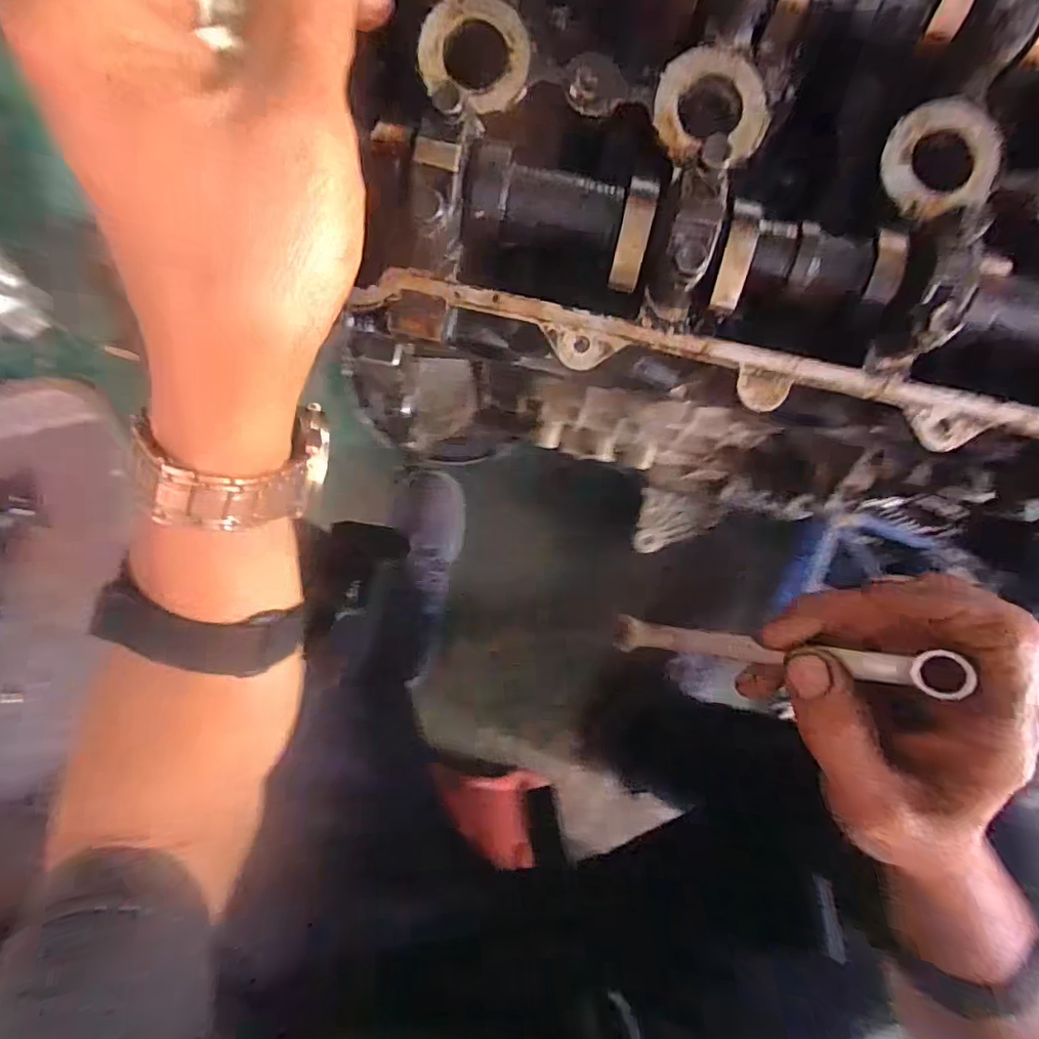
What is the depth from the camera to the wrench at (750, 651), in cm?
23.7
